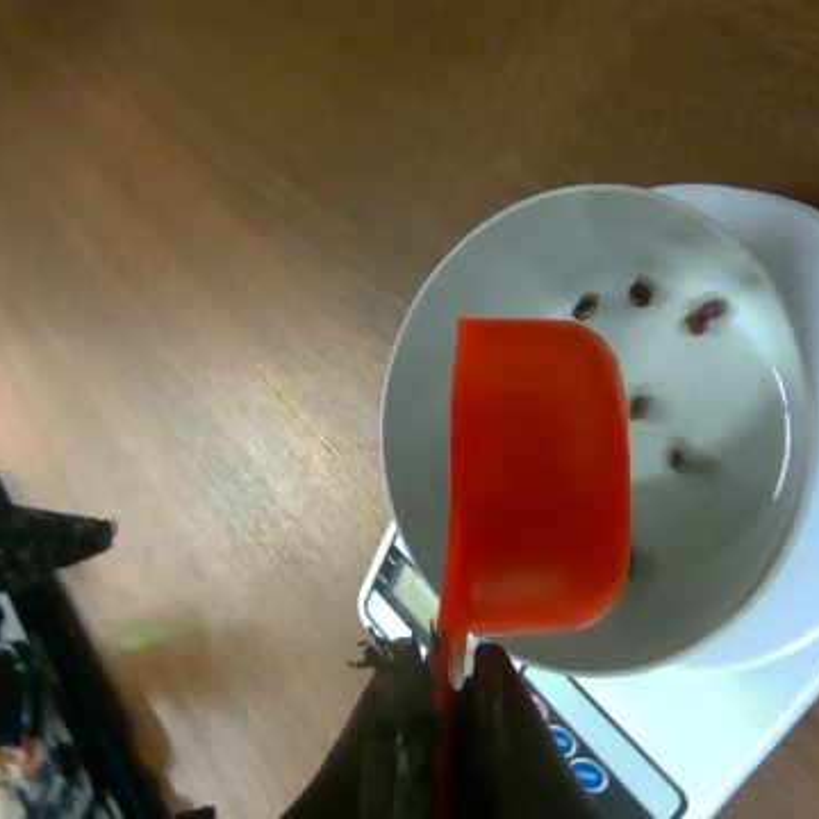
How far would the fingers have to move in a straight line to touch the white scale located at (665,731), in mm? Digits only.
160
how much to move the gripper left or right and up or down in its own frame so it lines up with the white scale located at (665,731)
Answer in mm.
63 right, 113 down
